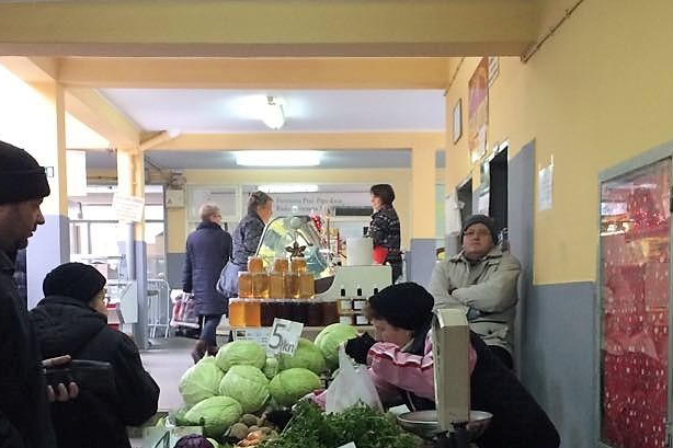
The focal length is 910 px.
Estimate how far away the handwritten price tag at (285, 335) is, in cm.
475.4
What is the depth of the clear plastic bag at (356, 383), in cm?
340.4
